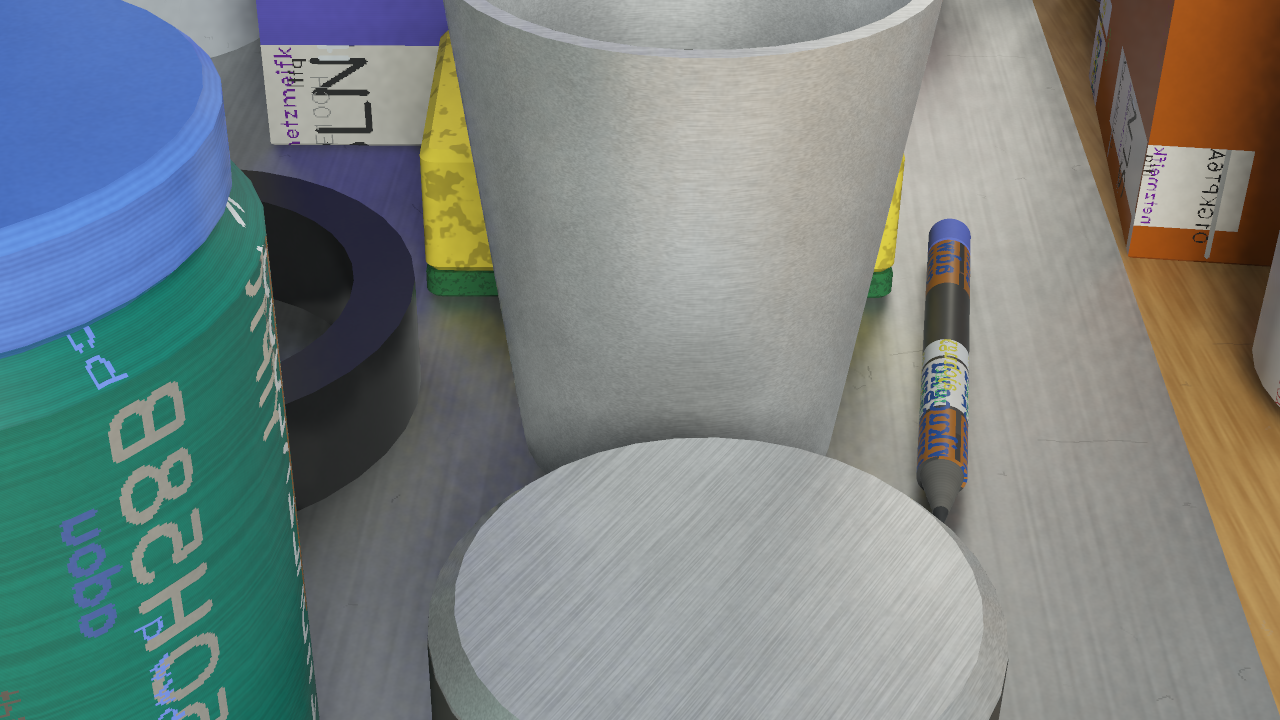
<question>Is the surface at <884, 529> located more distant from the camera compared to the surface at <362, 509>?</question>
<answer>no</answer>
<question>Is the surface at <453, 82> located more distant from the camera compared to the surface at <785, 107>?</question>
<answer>yes</answer>
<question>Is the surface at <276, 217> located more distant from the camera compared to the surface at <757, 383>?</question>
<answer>yes</answer>
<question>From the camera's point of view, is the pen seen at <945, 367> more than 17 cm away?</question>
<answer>yes</answer>
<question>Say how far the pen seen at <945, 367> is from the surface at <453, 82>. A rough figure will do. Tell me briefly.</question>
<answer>My estimate is 13 cm.</answer>
